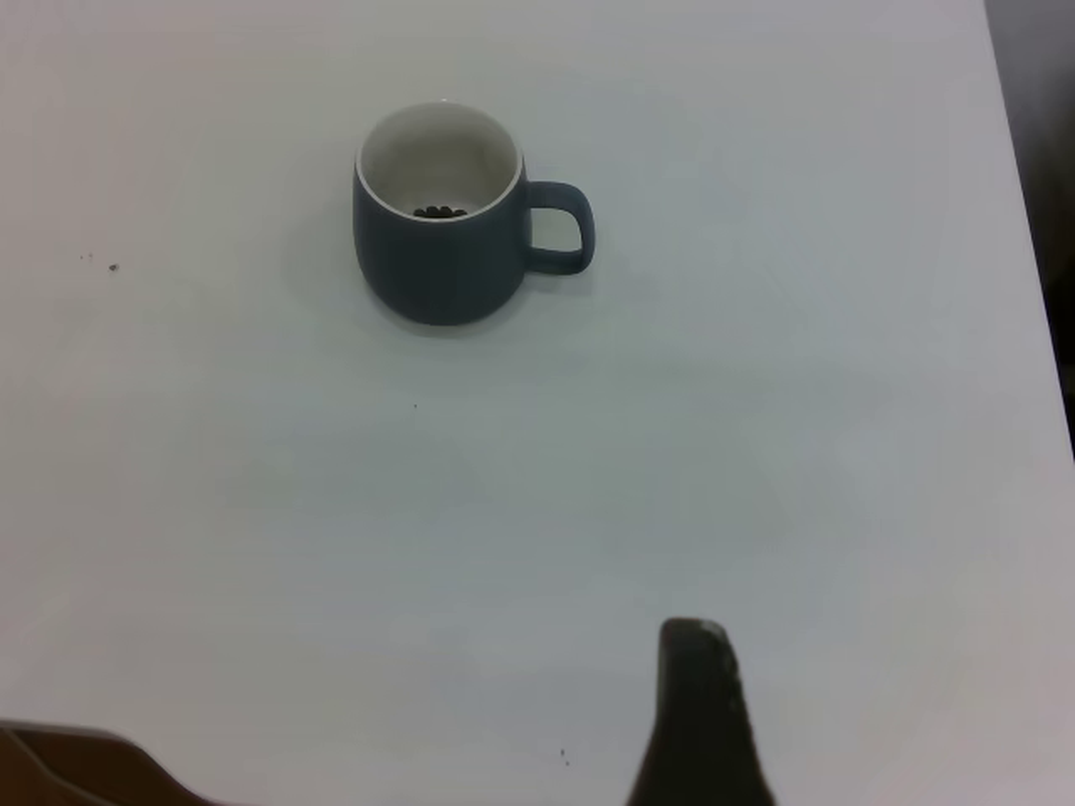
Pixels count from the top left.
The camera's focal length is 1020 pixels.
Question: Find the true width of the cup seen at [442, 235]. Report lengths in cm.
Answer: approximately 10.3 centimetres

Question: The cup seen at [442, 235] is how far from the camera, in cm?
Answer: approximately 49.9 centimetres

